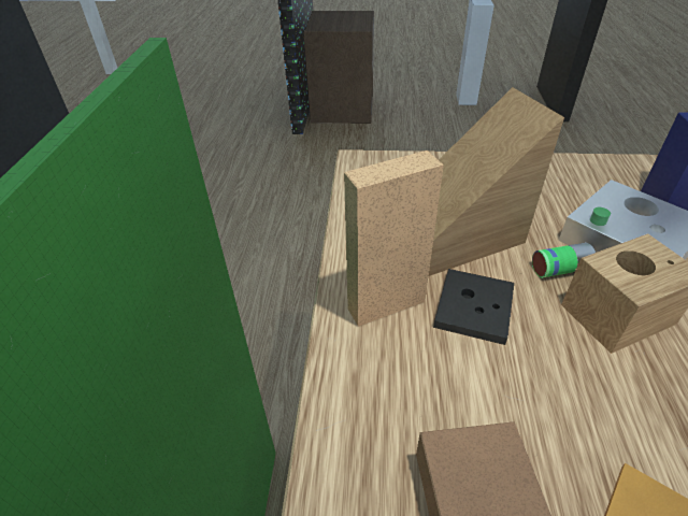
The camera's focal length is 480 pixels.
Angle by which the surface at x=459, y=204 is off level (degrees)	39
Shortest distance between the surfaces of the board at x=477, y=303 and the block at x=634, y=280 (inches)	1.7
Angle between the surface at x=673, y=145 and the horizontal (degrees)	90
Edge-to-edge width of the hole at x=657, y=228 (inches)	0.5
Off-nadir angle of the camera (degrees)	47
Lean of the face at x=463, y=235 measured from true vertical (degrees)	0
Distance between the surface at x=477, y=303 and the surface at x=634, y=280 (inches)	4.8
